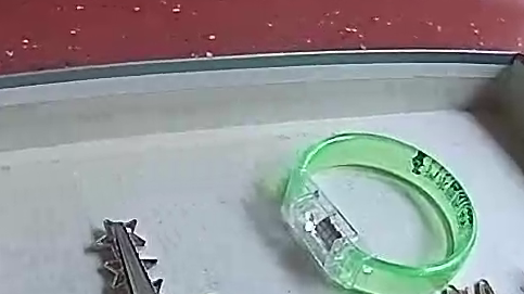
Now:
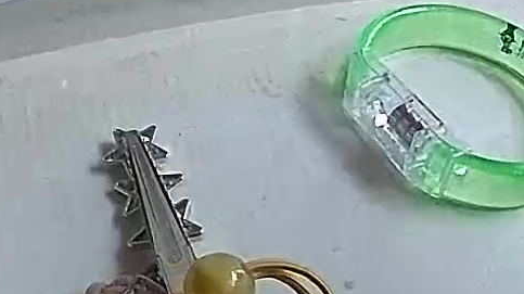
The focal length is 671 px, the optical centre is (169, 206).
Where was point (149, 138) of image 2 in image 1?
[131, 229]
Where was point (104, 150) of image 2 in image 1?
[96, 235]
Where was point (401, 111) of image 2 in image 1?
[326, 222]
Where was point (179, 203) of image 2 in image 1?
[155, 281]
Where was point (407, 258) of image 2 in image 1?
out of view
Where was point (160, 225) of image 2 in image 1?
out of view
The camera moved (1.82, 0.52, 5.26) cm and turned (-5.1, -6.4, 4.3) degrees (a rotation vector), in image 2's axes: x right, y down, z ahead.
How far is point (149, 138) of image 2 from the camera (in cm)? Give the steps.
Same point in image 1: (131, 229)
Lens distortion: small
Corrected for the turn = (131, 229) rotated by (5.1, 6.4, -4.3) degrees = (206, 169)
Shift in x = 206 - 149 = 57 px
Pixels from centre = 206 - 169 = 37 px
Depth = (focal length * move right - pixels from centre * move ahead) / shift = (671 * 1.82 - 37 * 5.26) / 57 = (1221.22 - 194.62) / 57 = 1026.6 / 57 = 18.0 cm
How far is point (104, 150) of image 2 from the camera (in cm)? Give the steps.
Same point in image 1: (96, 235)
Lens distortion: small
Corrected for the turn = (96, 235) rotated by (5.1, 6.4, -4.3) degrees = (171, 178)
Shift in x = 171 - 104 = 67 px
Pixels from centre = 171 - 169 = 2 px
Depth = (focal length * move right - pixels from centre * move ahead) / shift = (671 * 1.82 - 2 * 5.26) / 67 = (1221.22 - 10.52) / 67 = 1210.7 / 67 = 18.1 cm
